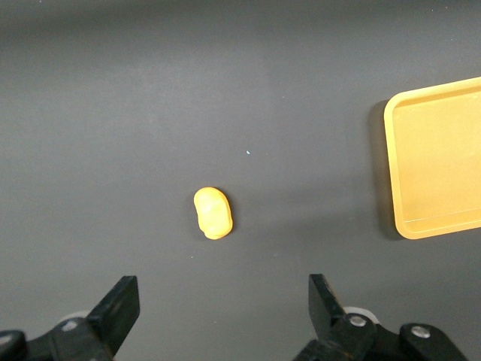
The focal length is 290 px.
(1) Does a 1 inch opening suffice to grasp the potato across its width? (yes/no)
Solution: no
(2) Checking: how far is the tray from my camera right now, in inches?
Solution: 20.4
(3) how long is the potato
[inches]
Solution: 3.6
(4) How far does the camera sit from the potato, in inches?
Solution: 19.4
